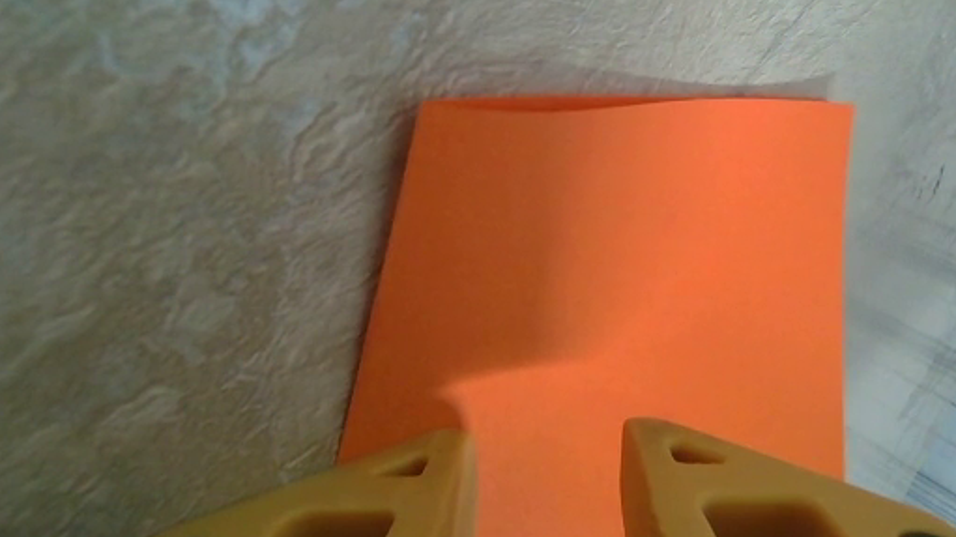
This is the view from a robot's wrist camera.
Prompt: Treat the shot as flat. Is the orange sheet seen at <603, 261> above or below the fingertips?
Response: Above

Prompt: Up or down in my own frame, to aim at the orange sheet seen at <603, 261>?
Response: Up

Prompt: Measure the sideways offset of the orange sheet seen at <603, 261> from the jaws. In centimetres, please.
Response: Right by 0.8 cm

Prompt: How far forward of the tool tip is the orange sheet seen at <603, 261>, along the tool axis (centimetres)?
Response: Approximately 1.5 cm

